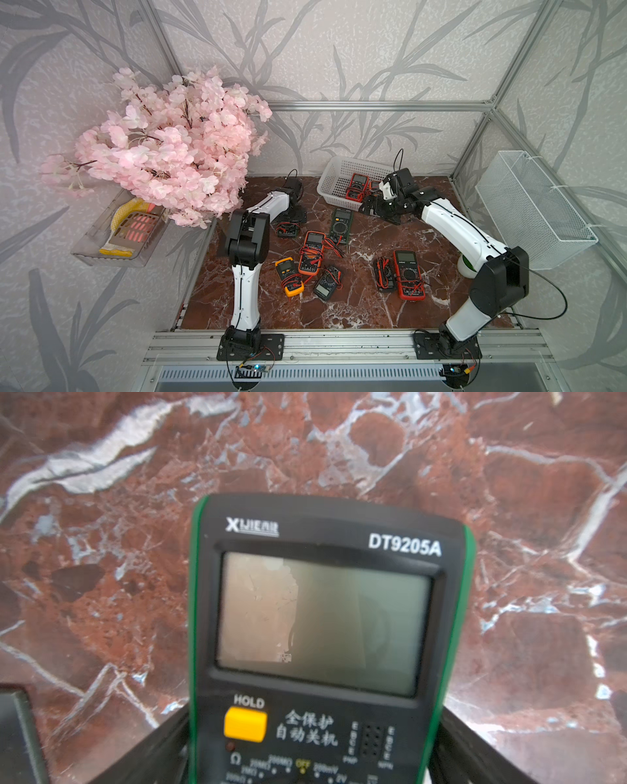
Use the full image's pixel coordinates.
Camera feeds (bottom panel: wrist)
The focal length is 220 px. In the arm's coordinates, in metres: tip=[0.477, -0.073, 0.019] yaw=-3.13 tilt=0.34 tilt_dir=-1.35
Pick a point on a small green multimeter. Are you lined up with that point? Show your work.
Small green multimeter: pixel (321, 613)
Going straight down, the gripper lands at: (312, 710)
Gap right in the image ≈ 0.006 m
Gap up in the image ≈ 0.047 m
Image right, in the arm's axes = (cos(yaw), sin(yaw)) = (cos(-3.13), sin(-3.13)) = (-1.000, -0.012)
Image up, in the arm's axes = (-sin(yaw), cos(yaw)) = (0.012, -1.000)
Move = gap right · image right + gap up · image up = 0.006 · (-1.000, -0.012) + 0.047 · (0.012, -1.000) = (-0.005, -0.047) m
Target = tip + move = (0.477, -0.073) + (-0.005, -0.047) = (0.472, -0.120) m
Length of the move = √((-0.005)² + (-0.047)²) = 0.047 m
Lined up (within 0.02 m)? 0.047 ≥ 0.02, so no
